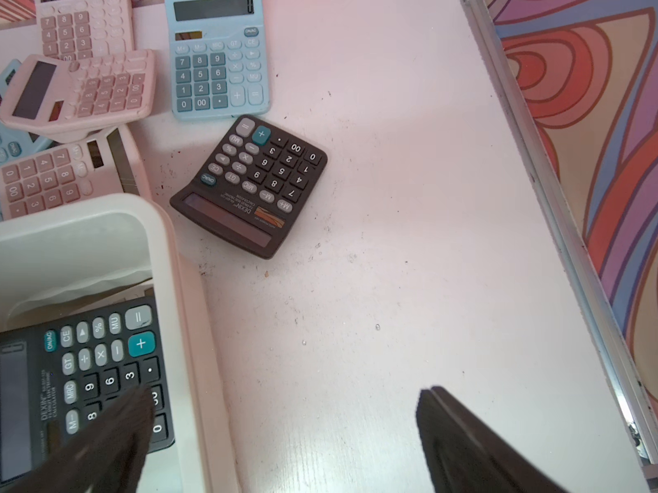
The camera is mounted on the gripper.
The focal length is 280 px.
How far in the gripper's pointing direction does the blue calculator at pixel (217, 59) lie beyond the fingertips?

33.4 cm in the pointing direction.

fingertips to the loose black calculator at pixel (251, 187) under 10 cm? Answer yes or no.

no

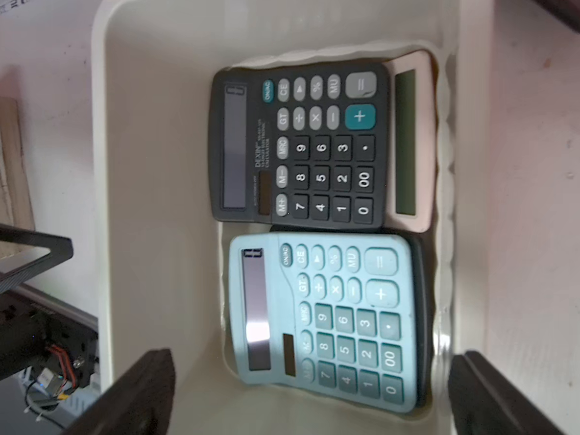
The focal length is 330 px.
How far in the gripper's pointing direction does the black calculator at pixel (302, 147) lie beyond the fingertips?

18.1 cm in the pointing direction.

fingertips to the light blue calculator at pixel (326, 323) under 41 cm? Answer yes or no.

yes

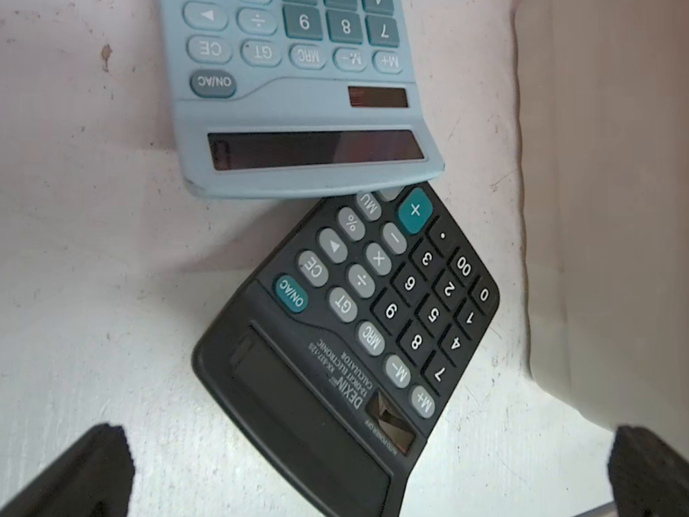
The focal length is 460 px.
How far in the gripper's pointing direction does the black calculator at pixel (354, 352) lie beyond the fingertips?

9.7 cm in the pointing direction.

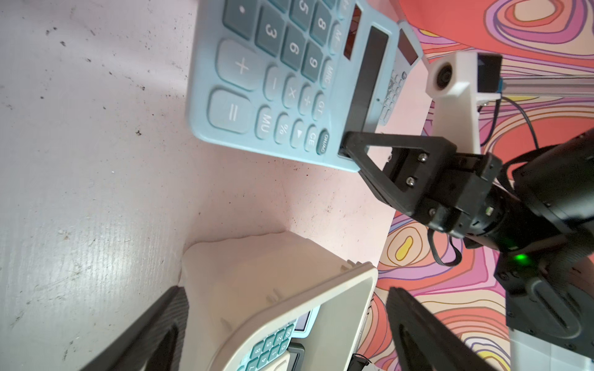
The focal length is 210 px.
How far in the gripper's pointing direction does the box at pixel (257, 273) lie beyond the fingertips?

7.8 cm in the pointing direction.

